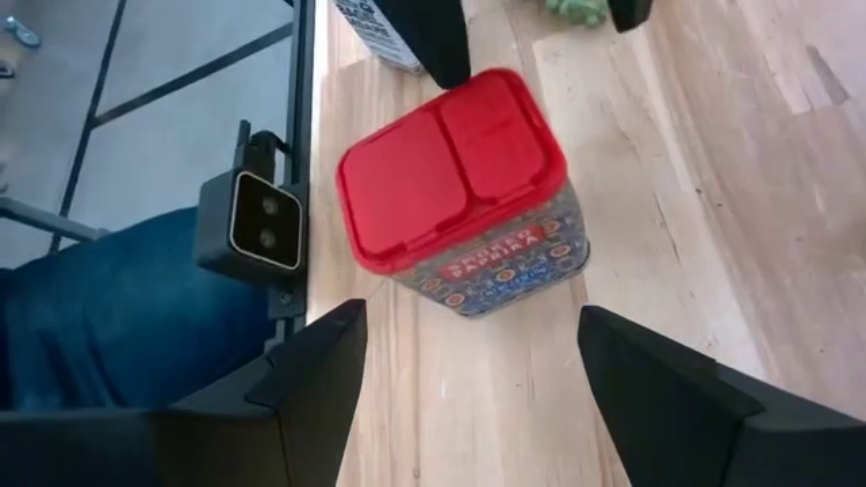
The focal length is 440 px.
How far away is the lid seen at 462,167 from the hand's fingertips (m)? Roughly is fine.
0.04 m

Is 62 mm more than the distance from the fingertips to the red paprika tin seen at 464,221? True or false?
true

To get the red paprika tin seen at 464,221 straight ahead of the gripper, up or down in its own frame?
up

